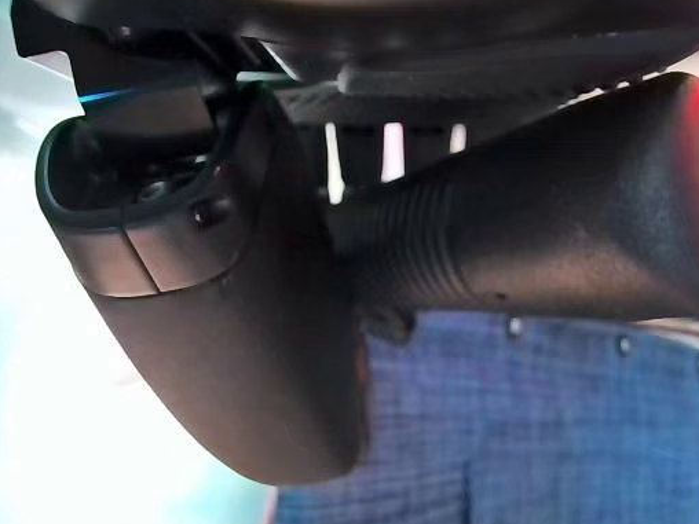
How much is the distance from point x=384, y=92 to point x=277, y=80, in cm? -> 2.2 cm
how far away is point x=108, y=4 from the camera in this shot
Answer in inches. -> 1.8 in
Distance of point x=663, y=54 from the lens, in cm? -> 5.0 cm
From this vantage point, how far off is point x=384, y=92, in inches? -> 2.4 in
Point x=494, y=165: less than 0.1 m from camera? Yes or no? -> yes
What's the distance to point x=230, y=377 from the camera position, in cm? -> 6.9 cm
